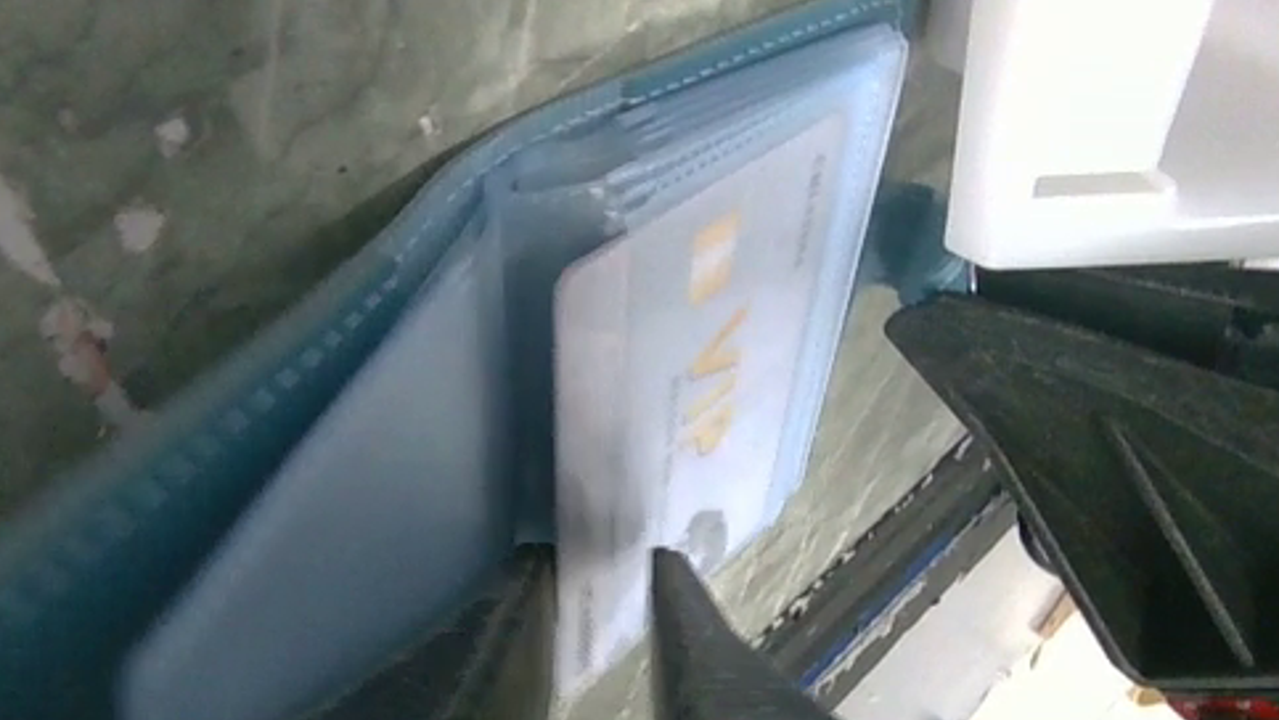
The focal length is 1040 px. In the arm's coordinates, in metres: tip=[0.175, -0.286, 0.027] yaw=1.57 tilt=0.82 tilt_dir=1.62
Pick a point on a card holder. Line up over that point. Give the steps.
Card holder: pixel (30, 647)
Going straight down, the gripper lands at: (619, 548)
Error right in the picture ~ -0.066 m
Error up in the picture ~ 0.043 m, after correcting for the viewing angle (in raw pixels, the point is below the landing spot)
Picture right, in the arm's axes = (cos(yaw), sin(yaw)) = (cos(1.57), sin(1.57)) = (0.001, 1.000)
Picture up, in the arm's axes = (-sin(yaw), cos(yaw)) = (-1.000, 0.001)
Move = error right * picture right + error up * picture up = -0.066 * (0.001, 1.000) + 0.043 * (-1.000, 0.001) = (-0.043, -0.066) m
Target = tip + move = (0.175, -0.286) + (-0.043, -0.066) = (0.132, -0.352) m
Length of the move = sqrt((-0.043)**2 + (-0.066)**2) = 0.079 m
Lined up before moving (within 0.02 m)? 0.079 >= 0.02, so no
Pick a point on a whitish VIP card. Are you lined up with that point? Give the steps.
Whitish VIP card: pixel (679, 324)
Going straight down, the gripper lands at: (619, 548)
Error right in the picture ~ 0.012 m
Error up in the picture ~ 0.036 m
Picture right, in the arm's axes = (cos(yaw), sin(yaw)) = (cos(1.57), sin(1.57)) = (0.001, 1.000)
Picture up, in the arm's axes = (-sin(yaw), cos(yaw)) = (-1.000, 0.001)
Move = error right * picture right + error up * picture up = 0.012 * (0.001, 1.000) + 0.036 * (-1.000, 0.001) = (-0.036, 0.012) m
Target = tip + move = (0.175, -0.286) + (-0.036, 0.012) = (0.139, -0.274) m
Length of the move = sqrt((-0.036)**2 + 0.012**2) = 0.038 m
Lined up (within 0.02 m)? 0.038 >= 0.02, so no
